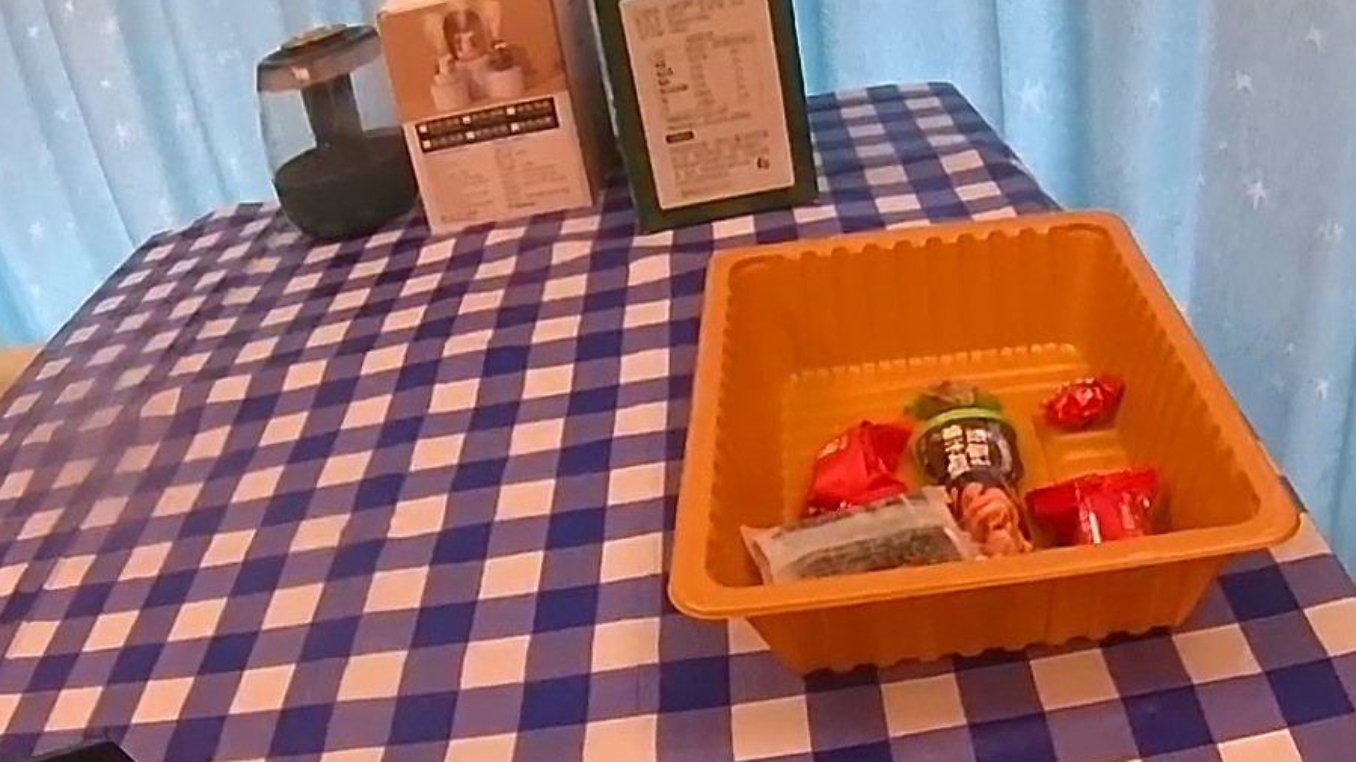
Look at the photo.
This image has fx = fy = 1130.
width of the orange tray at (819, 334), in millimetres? Maybe 218 millimetres.
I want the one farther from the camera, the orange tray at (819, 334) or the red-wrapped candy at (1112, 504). The orange tray is the more distant one.
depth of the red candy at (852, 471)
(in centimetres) Its depth is about 48.6 centimetres.
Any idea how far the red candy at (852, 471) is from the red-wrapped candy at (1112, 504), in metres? roughly 0.115 metres
